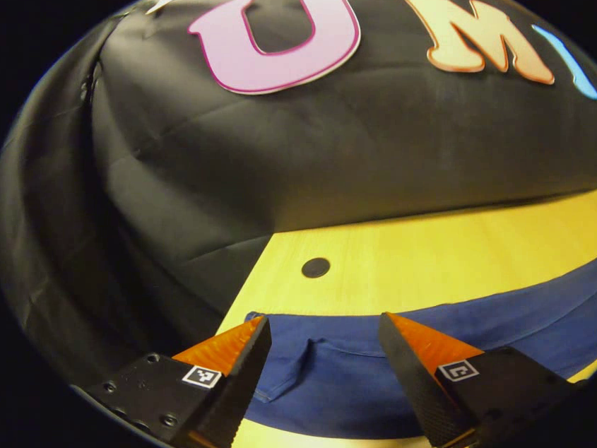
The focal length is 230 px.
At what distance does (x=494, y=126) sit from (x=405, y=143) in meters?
0.192

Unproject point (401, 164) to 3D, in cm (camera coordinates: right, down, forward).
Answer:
(18.8, -12.5, 37.4)

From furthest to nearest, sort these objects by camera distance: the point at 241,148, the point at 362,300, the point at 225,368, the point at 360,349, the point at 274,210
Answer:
the point at 274,210, the point at 241,148, the point at 362,300, the point at 360,349, the point at 225,368

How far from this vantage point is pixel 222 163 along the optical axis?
0.453 meters

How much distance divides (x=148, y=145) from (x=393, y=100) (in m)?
0.557

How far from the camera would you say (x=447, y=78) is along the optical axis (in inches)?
9.28

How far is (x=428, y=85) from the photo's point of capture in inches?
10.17

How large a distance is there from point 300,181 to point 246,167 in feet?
0.387

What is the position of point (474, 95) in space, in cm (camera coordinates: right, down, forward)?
(29.3, -25.8, 23.7)

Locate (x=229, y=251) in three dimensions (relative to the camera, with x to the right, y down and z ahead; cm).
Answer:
(-20.1, 8.8, 62.6)

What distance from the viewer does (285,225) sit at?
0.543 m

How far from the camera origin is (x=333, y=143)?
378 millimetres

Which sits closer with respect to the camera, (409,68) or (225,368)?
(225,368)

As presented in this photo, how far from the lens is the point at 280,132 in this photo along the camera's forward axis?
0.384 m

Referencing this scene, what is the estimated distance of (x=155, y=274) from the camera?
0.596 metres

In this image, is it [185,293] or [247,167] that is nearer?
[247,167]

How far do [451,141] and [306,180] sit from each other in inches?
11.63

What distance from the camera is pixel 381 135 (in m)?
0.345

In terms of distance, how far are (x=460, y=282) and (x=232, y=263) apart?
1.942 feet

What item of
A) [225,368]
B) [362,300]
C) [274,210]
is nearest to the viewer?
[225,368]

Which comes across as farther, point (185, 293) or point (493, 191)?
point (185, 293)

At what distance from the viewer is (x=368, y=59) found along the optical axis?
25.7cm

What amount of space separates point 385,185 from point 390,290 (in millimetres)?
231
